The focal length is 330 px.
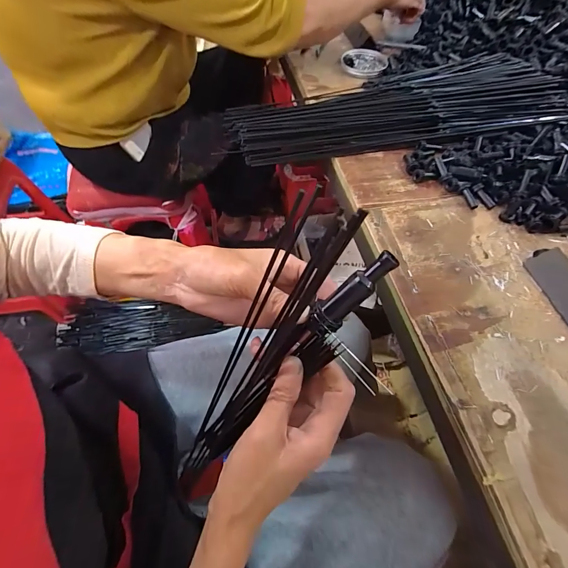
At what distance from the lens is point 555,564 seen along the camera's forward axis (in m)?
0.250

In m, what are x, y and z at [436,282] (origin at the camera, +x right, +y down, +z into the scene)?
(0.180, -0.002, 0.388)

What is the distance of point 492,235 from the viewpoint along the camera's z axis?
16.81 inches

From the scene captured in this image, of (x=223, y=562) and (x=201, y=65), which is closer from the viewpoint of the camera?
(x=223, y=562)

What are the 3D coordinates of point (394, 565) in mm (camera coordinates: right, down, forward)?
(105, 268, 312)

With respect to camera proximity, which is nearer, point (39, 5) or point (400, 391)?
point (39, 5)

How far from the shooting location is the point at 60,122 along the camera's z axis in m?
0.626

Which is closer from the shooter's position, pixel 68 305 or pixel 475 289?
pixel 475 289

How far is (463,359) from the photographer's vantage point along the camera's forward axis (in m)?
0.337

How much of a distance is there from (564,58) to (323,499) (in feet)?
2.770

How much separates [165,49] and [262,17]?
0.182 meters

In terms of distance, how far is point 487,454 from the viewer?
29.0 cm

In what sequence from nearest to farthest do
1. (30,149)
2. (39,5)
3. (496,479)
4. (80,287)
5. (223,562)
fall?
(223,562)
(496,479)
(80,287)
(39,5)
(30,149)

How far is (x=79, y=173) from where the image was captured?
2.550 feet

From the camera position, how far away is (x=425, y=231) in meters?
0.429

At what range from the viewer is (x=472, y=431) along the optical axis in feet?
0.989

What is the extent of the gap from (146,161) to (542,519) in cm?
83.9

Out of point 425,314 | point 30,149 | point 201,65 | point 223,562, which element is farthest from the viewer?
point 30,149

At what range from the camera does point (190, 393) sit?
40.3 centimetres

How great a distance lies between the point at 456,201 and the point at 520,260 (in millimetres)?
112

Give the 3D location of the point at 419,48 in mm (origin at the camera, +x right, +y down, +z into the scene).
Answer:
(268, -464, 648)

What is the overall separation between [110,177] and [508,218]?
0.806 m

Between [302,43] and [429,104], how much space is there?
24.4cm
